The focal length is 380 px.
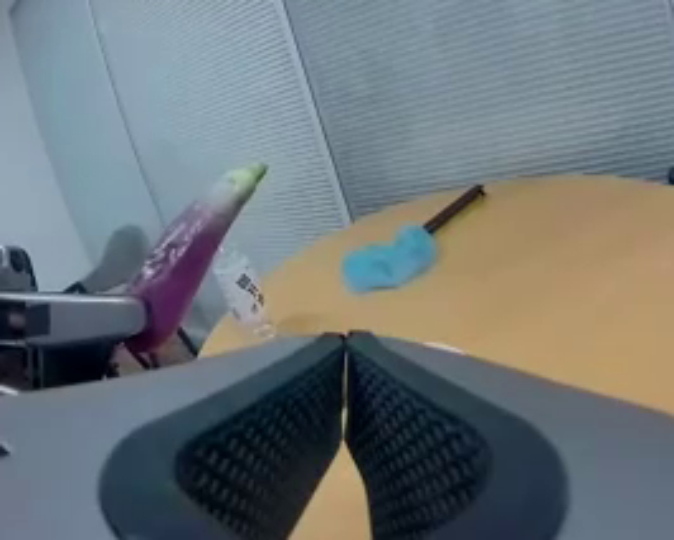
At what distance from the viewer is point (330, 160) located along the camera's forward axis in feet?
4.054

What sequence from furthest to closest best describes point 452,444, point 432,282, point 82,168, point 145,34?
point 82,168 > point 145,34 > point 432,282 > point 452,444

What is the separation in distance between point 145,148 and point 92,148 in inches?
20.79

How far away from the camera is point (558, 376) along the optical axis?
423 mm

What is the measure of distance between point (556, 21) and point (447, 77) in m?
0.326

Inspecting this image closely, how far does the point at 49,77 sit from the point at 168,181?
1.196 meters

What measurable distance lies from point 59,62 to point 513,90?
2336 millimetres

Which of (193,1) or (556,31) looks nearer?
(556,31)

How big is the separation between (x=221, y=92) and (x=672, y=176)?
144.3 cm

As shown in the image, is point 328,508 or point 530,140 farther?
point 530,140

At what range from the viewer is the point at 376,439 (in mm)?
98

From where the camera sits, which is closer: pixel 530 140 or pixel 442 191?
pixel 530 140

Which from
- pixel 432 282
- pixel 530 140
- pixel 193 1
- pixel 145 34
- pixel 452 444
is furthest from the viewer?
pixel 145 34

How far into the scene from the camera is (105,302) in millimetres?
230

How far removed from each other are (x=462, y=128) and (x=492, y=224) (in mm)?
353

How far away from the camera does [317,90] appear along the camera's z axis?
112.0 cm

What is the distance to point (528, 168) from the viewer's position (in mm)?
963

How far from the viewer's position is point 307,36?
1.037m

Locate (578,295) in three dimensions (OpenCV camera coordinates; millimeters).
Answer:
(346, 53, 514)

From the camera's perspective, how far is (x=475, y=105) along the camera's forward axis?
933 millimetres

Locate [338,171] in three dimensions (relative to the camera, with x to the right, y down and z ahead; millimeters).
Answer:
(3, -323, 1245)

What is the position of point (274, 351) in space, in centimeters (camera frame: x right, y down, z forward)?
(-1.6, 2.2, 10.5)

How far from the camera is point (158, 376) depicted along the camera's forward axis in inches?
3.25
